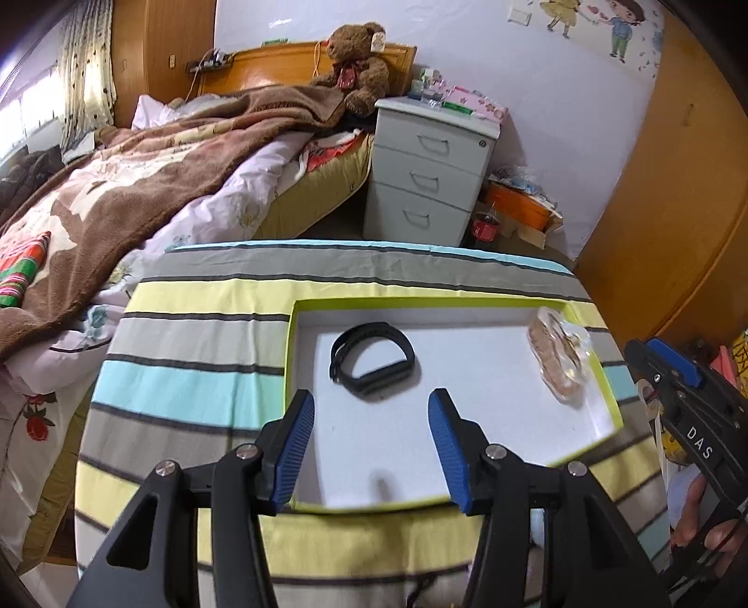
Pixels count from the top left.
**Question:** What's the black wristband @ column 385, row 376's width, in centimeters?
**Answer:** About 6.6 centimeters, judging by the image.

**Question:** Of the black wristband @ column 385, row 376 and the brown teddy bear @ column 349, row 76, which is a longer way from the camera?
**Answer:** I'd go with the brown teddy bear.

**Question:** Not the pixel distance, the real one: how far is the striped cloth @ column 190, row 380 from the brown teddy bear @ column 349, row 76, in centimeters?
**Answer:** Looks like 112.2 centimeters.

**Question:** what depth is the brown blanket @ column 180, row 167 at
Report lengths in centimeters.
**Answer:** 58.5 centimeters from the camera.

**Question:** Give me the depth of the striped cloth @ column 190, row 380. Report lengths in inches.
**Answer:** It's roughly 7.7 inches from the lens.

